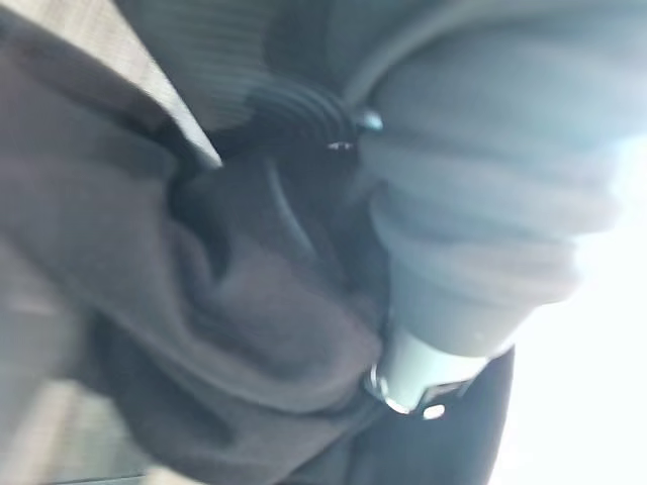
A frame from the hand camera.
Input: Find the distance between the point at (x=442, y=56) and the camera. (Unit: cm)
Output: Its depth is about 10.2 cm.
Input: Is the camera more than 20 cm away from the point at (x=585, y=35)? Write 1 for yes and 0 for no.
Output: 0
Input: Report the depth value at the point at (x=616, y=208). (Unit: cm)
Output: About 11.1 cm from the camera.
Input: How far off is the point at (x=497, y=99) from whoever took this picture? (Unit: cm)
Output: Looks like 10.1 cm.
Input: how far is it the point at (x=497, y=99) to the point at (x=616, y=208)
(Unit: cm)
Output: Looks like 6.1 cm.
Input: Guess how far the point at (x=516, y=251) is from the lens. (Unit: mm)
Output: It's 130 mm away.
